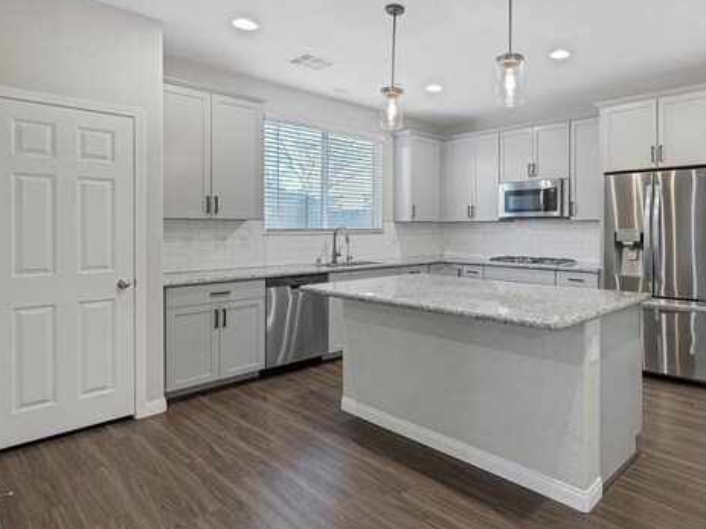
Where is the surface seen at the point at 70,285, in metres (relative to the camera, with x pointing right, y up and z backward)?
(-1.73, -0.13, -3.34)

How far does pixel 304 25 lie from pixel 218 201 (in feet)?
5.19

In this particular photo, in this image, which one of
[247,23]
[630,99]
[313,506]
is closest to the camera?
[313,506]

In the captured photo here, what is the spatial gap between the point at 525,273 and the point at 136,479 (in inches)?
153

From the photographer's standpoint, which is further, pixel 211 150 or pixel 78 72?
pixel 211 150

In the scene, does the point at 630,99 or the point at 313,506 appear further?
the point at 630,99

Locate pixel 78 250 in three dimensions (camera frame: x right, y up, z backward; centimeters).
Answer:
(-169, 9, -335)

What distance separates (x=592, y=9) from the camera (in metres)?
3.09

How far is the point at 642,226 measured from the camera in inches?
162

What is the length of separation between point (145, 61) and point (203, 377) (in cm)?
232

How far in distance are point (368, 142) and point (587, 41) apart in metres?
2.81

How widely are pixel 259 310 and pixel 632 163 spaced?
11.5ft

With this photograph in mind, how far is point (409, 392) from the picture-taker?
9.97ft

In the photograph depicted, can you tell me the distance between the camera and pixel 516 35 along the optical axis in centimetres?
358

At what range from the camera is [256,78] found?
15.9 ft

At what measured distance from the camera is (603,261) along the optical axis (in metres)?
4.41

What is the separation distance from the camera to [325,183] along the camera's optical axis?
558 cm

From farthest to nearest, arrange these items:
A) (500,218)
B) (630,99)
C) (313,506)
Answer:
(500,218)
(630,99)
(313,506)

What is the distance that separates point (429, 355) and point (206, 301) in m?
1.98

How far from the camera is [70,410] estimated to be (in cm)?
337

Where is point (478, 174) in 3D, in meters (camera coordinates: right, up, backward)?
(1.53, 1.09, -5.97)

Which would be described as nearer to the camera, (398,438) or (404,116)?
(398,438)

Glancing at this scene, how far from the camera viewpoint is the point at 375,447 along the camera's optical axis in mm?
3005
